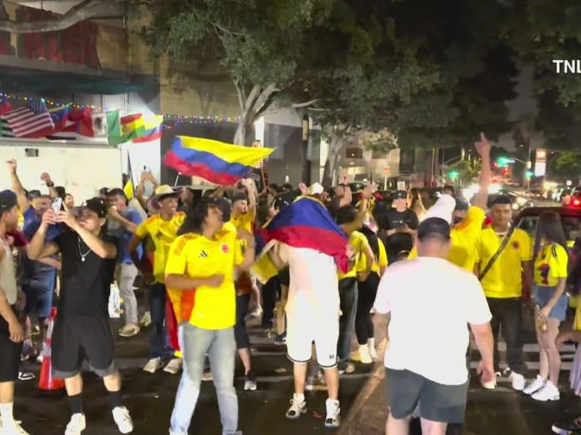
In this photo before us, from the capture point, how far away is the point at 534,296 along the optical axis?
635 centimetres

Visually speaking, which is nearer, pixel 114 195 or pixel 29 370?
pixel 29 370

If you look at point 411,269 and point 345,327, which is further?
point 345,327

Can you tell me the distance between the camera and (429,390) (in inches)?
149

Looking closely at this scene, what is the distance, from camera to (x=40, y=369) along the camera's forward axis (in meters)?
6.87

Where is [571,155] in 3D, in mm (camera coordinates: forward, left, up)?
(77769, -32350, 7210)

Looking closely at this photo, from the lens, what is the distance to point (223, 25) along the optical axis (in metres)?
14.5

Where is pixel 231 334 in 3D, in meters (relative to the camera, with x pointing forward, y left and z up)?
(4.73, 0.42, -0.85)

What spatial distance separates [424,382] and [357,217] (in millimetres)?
2576

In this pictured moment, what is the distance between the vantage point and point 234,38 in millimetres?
15078

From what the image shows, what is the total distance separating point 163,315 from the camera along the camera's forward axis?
6829mm

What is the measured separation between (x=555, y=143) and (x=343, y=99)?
50.0ft

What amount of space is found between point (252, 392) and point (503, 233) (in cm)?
289

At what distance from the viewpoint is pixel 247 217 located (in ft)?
24.7

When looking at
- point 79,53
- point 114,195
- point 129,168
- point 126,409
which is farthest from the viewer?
point 79,53

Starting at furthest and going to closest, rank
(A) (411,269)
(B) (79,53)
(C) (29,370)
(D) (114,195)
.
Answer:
(B) (79,53) > (D) (114,195) > (C) (29,370) > (A) (411,269)

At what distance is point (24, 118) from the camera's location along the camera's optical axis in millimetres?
18051

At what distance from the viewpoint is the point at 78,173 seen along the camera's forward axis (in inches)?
516

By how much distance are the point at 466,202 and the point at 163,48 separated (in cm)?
1076

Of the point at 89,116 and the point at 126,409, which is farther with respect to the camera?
the point at 89,116

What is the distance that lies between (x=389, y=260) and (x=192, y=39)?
7.64m

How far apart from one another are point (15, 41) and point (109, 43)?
3.92 metres

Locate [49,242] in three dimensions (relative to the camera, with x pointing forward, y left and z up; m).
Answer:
(4.90, 1.83, -0.19)
